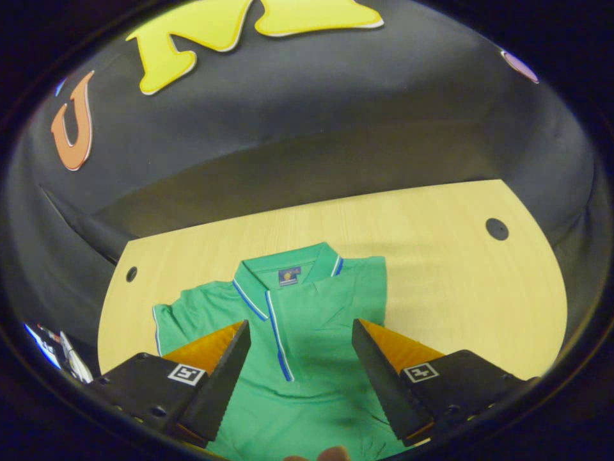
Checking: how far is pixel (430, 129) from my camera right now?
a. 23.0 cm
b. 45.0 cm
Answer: a
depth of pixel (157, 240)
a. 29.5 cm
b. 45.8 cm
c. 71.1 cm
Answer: b
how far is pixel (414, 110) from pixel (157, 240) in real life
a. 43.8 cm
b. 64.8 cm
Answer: b
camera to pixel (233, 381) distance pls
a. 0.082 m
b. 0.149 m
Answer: a
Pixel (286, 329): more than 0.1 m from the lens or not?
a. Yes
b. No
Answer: a
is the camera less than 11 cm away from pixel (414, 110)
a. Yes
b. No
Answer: b
